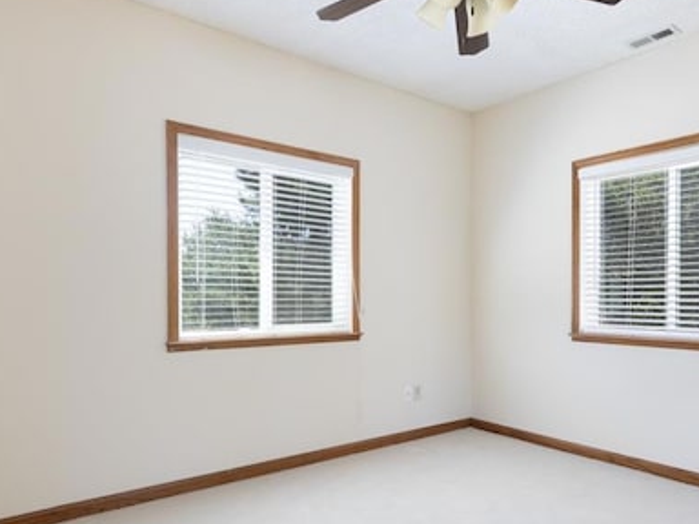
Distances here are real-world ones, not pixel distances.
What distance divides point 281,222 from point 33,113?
1441 millimetres

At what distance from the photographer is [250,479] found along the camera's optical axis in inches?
139

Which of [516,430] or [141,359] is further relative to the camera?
[516,430]

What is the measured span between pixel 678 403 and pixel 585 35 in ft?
7.65

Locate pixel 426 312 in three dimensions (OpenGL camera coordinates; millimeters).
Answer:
(641, -412, -4495)

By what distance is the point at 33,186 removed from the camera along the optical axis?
9.99 ft

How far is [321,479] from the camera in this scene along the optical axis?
137 inches

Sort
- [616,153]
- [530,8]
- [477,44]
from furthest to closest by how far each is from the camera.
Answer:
[616,153] → [530,8] → [477,44]

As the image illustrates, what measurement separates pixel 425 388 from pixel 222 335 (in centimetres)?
172

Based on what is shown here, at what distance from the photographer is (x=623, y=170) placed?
11.9 feet

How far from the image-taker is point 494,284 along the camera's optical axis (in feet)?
15.0

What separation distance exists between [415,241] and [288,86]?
1473mm

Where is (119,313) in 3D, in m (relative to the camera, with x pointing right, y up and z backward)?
(-1.22, -0.29, -3.22)

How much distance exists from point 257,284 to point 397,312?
1.15 metres

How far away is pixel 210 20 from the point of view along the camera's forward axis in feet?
11.6

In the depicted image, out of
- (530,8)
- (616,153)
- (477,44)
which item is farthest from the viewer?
(616,153)

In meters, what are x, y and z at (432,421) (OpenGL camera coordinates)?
(0.69, -1.31, -4.46)

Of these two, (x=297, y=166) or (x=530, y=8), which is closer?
(x=530, y=8)

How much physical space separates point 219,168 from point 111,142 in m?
0.62

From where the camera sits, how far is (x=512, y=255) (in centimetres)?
443

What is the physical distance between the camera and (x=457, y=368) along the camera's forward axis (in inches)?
183

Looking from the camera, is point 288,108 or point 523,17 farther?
point 288,108

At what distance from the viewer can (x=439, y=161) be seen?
4670mm
